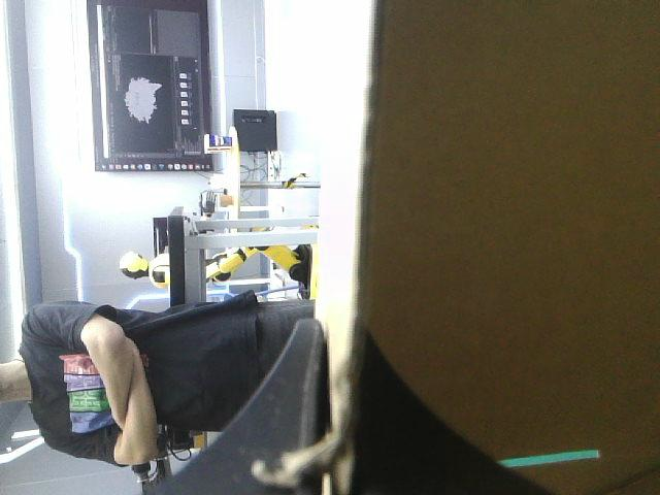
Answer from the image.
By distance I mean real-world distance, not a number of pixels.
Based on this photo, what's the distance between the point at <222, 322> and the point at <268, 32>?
~4.08 metres
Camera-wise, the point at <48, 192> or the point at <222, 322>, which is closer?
Looks like the point at <222, 322>.
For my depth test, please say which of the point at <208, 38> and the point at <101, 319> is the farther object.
I'd go with the point at <208, 38>.
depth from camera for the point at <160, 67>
That's 4.63 metres.
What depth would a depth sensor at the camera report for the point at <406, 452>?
0.07 metres or so.
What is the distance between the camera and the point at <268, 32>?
Roughly 4.82 metres from the viewpoint.
